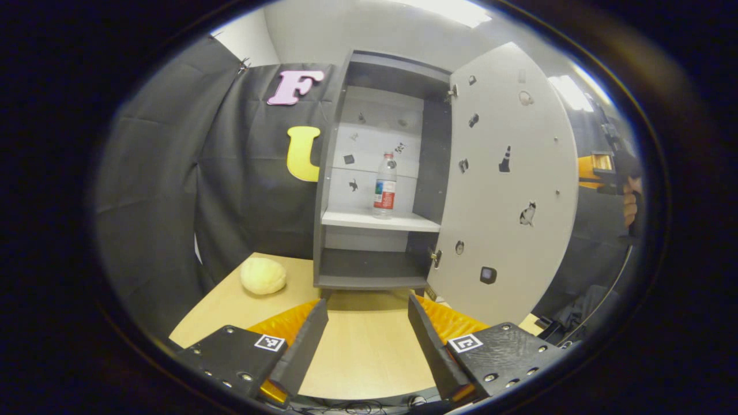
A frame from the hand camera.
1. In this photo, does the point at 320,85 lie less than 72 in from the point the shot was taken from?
yes
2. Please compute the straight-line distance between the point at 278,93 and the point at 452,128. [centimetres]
roughly 105.3 cm
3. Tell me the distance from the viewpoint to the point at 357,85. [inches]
roughly 27.6 in
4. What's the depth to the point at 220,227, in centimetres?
roughly 82.8 cm
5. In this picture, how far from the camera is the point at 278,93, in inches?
roughly 32.8 in
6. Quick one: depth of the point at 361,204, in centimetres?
roughly 82.1 cm
